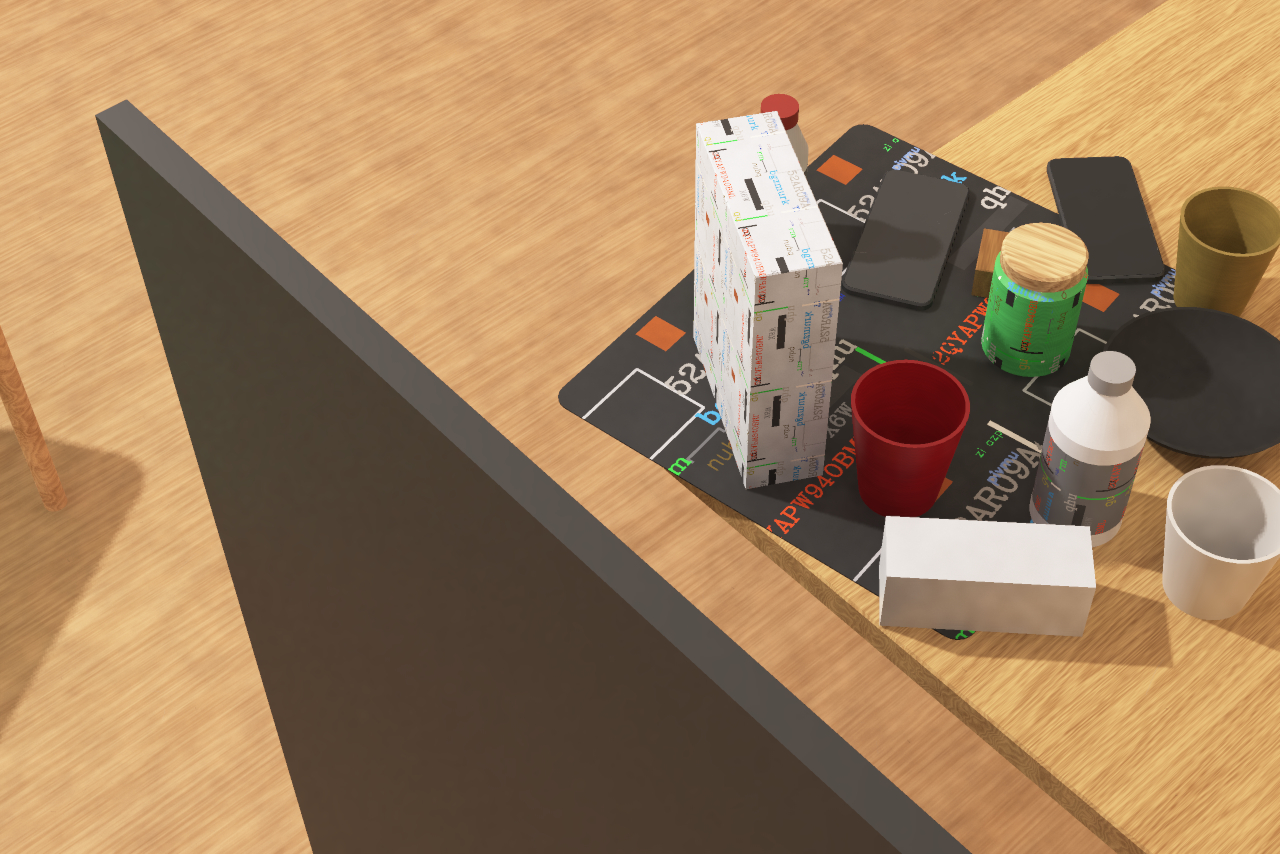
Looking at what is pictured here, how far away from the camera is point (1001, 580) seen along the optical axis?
126.3 centimetres

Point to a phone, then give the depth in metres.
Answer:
(906,240), 1.557 metres

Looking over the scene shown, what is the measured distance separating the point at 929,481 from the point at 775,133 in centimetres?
27.1

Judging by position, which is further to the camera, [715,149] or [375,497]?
[715,149]

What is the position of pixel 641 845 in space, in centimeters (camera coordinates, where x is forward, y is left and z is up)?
(94.5, -0.1, -21.2)

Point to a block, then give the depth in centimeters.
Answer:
[986,576], 126.5 centimeters

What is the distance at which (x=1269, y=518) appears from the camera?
129.2 centimetres

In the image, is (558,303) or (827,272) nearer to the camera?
(827,272)

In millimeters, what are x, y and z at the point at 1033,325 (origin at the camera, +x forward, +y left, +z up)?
(1414, -298, 77)

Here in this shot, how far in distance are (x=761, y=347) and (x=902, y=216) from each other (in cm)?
35.0

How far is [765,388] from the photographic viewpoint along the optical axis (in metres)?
1.31

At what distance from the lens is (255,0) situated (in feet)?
9.71

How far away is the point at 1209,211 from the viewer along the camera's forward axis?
4.886 ft

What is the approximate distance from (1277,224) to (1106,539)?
306 mm

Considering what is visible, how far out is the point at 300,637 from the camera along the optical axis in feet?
4.15

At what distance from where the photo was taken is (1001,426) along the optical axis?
56.32 inches

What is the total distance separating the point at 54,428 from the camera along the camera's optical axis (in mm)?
2366

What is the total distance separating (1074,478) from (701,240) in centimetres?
32.3

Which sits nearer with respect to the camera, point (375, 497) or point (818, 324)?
point (375, 497)
